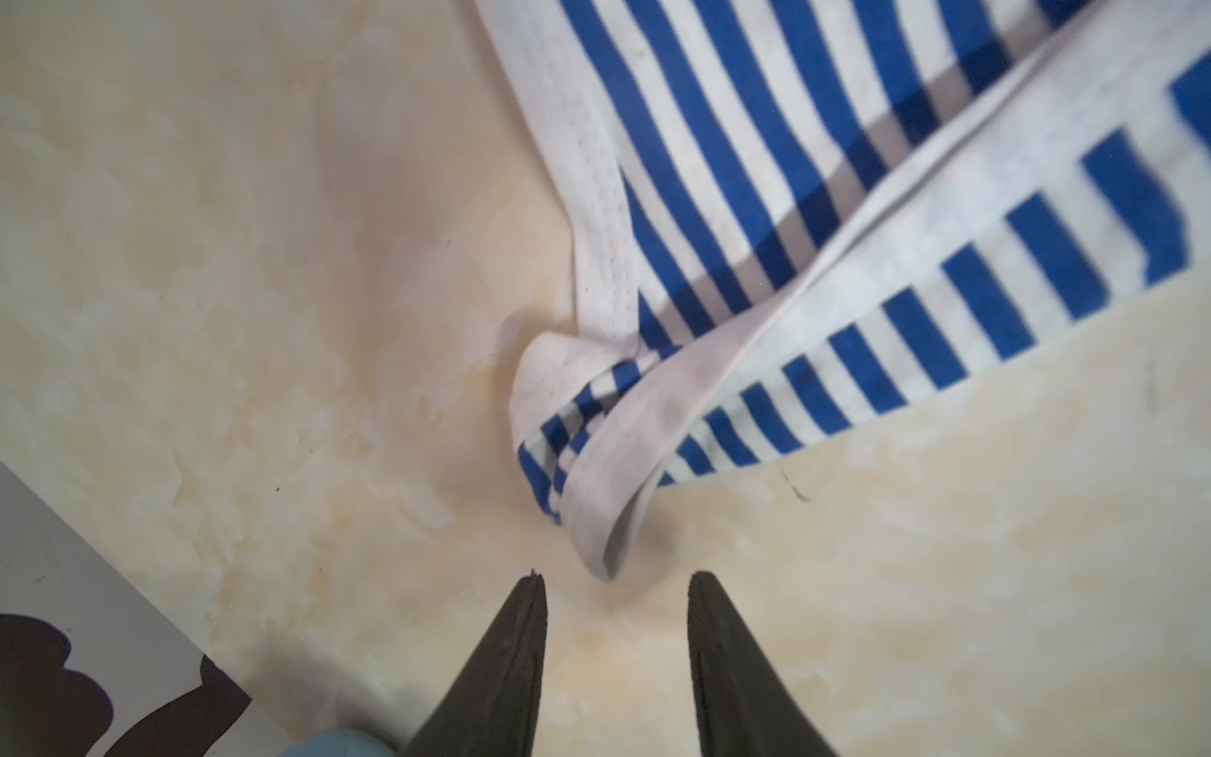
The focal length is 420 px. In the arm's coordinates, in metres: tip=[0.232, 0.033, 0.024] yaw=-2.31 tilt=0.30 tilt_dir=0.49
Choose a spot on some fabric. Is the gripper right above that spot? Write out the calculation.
Fabric: pixel (864, 190)
Spot straight below the gripper: (628, 542)
Error right in the image: about 0.039 m
Error up in the image: about 0.080 m
Image right, in the arm's axes = (cos(yaw), sin(yaw)) = (cos(-2.31), sin(-2.31)) = (-0.674, -0.739)
Image up, in the arm's axes = (-sin(yaw), cos(yaw)) = (0.739, -0.674)
Move = error right * image right + error up * image up = 0.039 * (-0.674, -0.739) + 0.080 * (0.739, -0.674) = (0.033, -0.083) m
New position = tip + move = (0.232, 0.033) + (0.033, -0.083) = (0.265, -0.050) m
Distance to move = sqrt(0.033^2 + (-0.083)^2) = 0.089 m
Lined up (within 0.02 m)? 0.089 >= 0.02, so no
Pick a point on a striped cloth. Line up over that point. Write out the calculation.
Striped cloth: pixel (763, 106)
Spot straight below the gripper: (628, 542)
Error right in the image: about 0.022 m
Error up in the image: about 0.092 m
Image right, in the arm's axes = (cos(yaw), sin(yaw)) = (cos(-2.31), sin(-2.31)) = (-0.674, -0.739)
Image up, in the arm's axes = (-sin(yaw), cos(yaw)) = (0.739, -0.674)
Move = error right * image right + error up * image up = 0.022 * (-0.674, -0.739) + 0.092 * (0.739, -0.674) = (0.053, -0.078) m
New position = tip + move = (0.232, 0.033) + (0.053, -0.078) = (0.285, -0.045) m
Distance to move = sqrt(0.053^2 + (-0.078)^2) = 0.094 m
Lined up before moving (within 0.02 m)? 0.094 >= 0.02, so no
